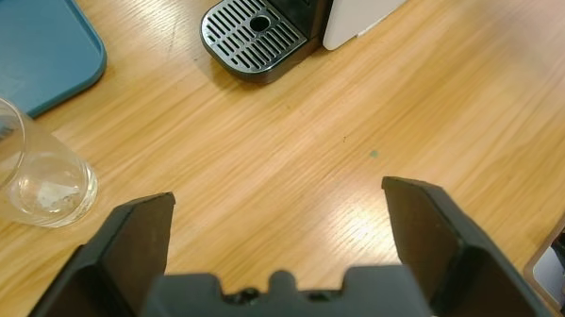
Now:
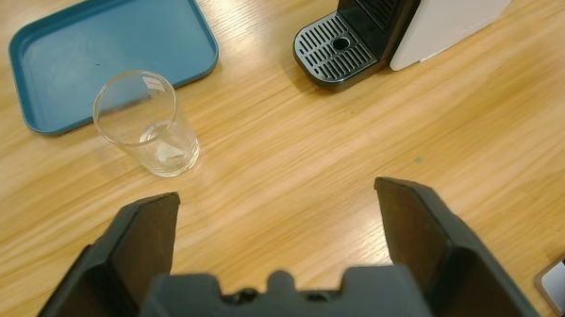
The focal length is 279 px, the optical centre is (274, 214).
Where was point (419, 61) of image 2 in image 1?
[356, 36]
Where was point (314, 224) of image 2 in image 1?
[263, 253]
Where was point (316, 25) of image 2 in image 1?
[225, 4]
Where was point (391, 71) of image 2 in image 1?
[326, 51]
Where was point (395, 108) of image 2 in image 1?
[338, 94]
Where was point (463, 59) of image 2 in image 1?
[405, 28]
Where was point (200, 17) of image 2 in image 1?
[78, 11]
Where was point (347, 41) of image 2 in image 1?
[267, 20]
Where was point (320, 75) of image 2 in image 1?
[240, 66]
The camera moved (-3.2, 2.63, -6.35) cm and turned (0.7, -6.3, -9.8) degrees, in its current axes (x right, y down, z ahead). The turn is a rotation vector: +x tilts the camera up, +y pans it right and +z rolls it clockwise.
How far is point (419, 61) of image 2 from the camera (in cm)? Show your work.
In image 1: (356, 36)
Lens distortion: small
Without the rotation = (356, 36) rotated by (-0.7, 6.3, 9.8) degrees = (420, 53)
Disparity in y = 53 - 61 = -8 px, too small to triangulate
Depth: about 34.5 cm
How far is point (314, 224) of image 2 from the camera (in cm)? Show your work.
In image 1: (263, 253)
Lens distortion: small
Without the rotation = (263, 253) rotated by (-0.7, 6.3, 9.8) degrees = (287, 257)
Disparity in y = 257 - 224 = 33 px
Pixels from centre = 257 - 214 = 43 px
Depth = (focal length * move down - pixels from centre * move ahead) / disparity = (279 * 2.63 - 43 * (-6.35)) / 33 = (733.77 - (-273.05)) / 33 = 1006.82 / 33 = 30.5 cm
